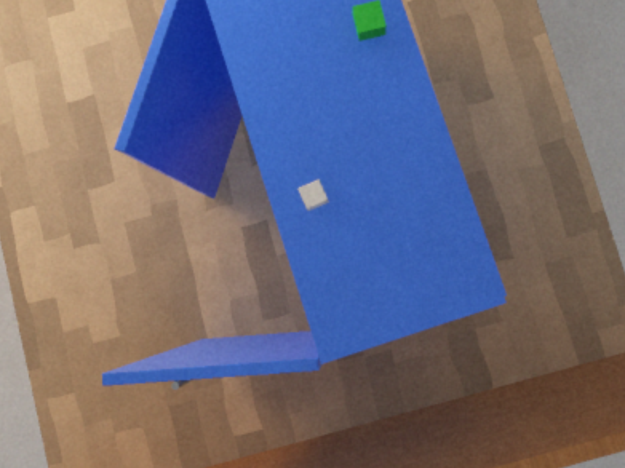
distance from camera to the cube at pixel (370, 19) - 3.0 ft
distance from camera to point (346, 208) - 3.0 ft
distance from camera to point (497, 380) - 4.7 ft
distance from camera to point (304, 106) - 3.1 ft
